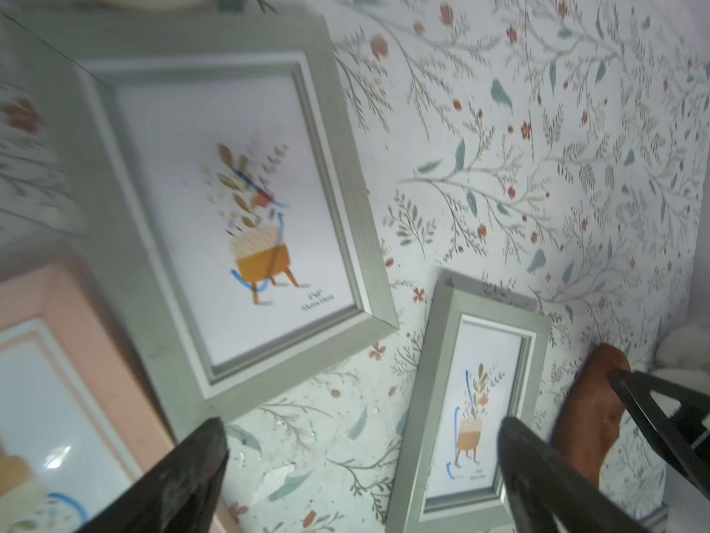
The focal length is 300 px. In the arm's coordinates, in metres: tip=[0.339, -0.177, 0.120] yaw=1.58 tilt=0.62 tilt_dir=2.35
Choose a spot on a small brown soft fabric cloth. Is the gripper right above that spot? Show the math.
Small brown soft fabric cloth: pixel (586, 434)
Spot straight below the gripper: (293, 340)
Gap right in the picture ~ 0.302 m
Gap up in the picture ~ -0.130 m
Picture right, in the arm's axes = (cos(yaw), sin(yaw)) = (cos(1.58), sin(1.58)) = (-0.009, 1.000)
Picture up, in the arm's axes = (-sin(yaw), cos(yaw)) = (-1.000, -0.009)
Move = gap right * picture right + gap up * picture up = 0.302 * (-0.009, 1.000) + (-0.130) * (-1.000, -0.009) = (0.127, 0.303) m
Goal = tip + move = (0.339, -0.177) + (0.127, 0.303) = (0.466, 0.126) m
Length of the move = sqrt(0.127**2 + 0.303**2) = 0.329 m
Lined up (within 0.02 m)? 0.329 >= 0.02, so no
